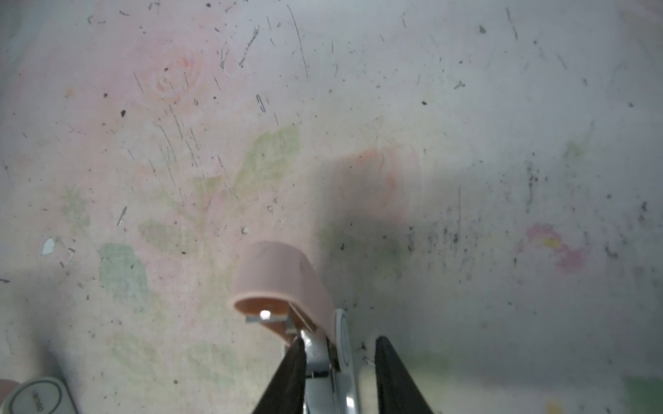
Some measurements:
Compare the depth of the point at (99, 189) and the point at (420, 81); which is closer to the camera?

The point at (420, 81)

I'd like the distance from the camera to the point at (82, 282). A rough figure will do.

6 inches

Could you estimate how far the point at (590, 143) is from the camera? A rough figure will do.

5 inches

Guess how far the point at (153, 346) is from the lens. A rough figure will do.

6 inches

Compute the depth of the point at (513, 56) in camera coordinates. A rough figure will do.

5 inches

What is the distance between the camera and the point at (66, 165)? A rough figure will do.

7 inches

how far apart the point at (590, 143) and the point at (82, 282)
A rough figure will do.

12 inches

